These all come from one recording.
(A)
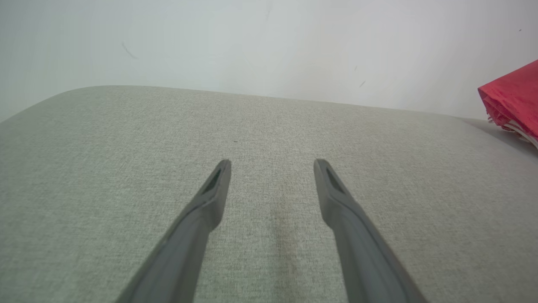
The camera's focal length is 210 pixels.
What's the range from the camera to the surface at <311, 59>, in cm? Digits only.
48.7
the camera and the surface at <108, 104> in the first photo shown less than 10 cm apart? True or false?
false
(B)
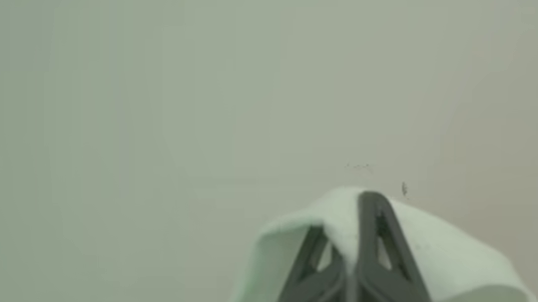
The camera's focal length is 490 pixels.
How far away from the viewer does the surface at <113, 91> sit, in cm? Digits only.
34.3
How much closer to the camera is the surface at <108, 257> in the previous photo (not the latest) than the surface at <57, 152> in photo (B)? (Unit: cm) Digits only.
22.9
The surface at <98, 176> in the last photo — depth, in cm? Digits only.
34.6
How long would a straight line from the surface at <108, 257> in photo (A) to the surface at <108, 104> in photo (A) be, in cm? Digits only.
22.7
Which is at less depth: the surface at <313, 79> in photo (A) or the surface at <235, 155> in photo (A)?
surface at <235, 155> in photo (A)
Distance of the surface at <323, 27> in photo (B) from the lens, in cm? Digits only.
34.5
